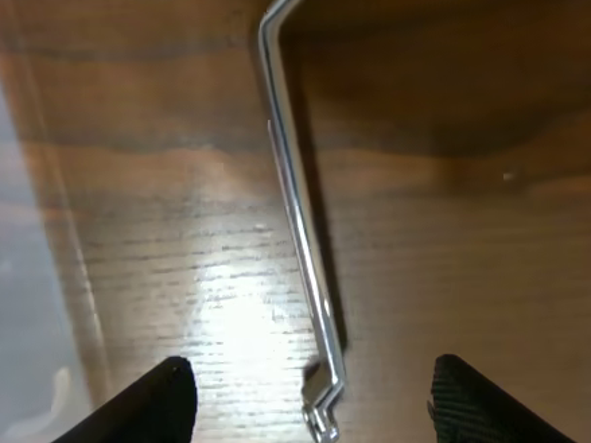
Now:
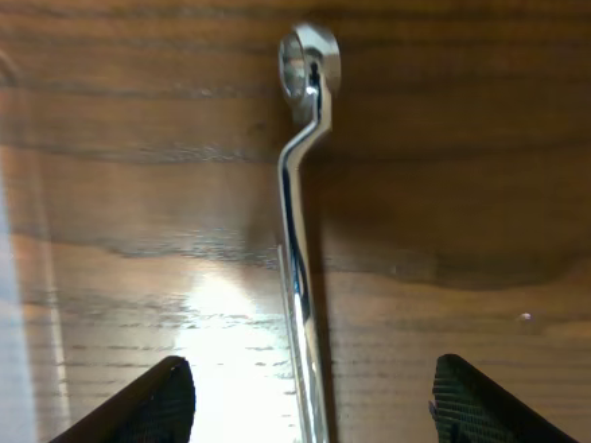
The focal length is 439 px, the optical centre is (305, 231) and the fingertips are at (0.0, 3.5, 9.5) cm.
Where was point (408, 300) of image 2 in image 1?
[394, 172]
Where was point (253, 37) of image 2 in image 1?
out of view
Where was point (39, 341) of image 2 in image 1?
[59, 242]
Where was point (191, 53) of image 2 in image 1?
out of view
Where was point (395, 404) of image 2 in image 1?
[390, 272]
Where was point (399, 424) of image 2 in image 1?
[395, 291]
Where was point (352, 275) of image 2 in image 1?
[339, 152]
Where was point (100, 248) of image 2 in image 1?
[102, 147]
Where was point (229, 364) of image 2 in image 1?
[235, 247]
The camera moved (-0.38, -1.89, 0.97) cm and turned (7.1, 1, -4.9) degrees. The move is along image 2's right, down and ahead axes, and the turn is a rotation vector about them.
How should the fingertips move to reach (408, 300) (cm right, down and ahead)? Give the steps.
Same point in image 1: (394, 172)
Lens distortion: small
With the camera's turn undone = (394, 172) rotated by (-7.1, -1, 4.9) degrees = (388, 234)
Disparity in y = 234 - 300 = -66 px
Pixels from centre = 234 - 231 = 3 px
Depth = (focal length × move down - pixels from centre × move ahead) / disparity = (439 × (-1.89) - 3 × 0.97) / (-66) = (-829.71 - 2.91) / (-66) = -832.62 / (-66) = 12.6 cm
Right of the camera = (x - centre x) × depth / focal length = (408 - 305) × 12.6 / 439 = 3.0 cm
Down from the camera = (y - centre y) × depth / focal length = (300 - 231) × 12.6 / 439 = 2.0 cm
Offset = (right, down, depth) - fingertips = (3.0, 2.0, 12.6) - (0.0, 3.5, 9.5) = (3.0, -1.5, 3.1) cm
If I closed now, would that point be between the fingertips? no
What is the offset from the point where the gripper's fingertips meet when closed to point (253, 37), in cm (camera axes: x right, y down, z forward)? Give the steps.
Same point in image 1: out of view, so can't triangulate
Depth by eye ≈ 10.8 cm
Right of the camera = (x - centre x) × depth / focal length = (253 - 305) × 10.8 / 439 = -1.3 cm
Down from the camera = (y - centre y) × depth / focal length = (37 - 231) × 10.8 / 439 = -4.8 cm
Offset = (right, down, depth) - fingertips = (-1.3, -4.8, 10.8) - (0.0, 3.5, 9.5) = (-1.3, -8.3, 1.3) cm
If I closed now, would that point be between the fingertips? no
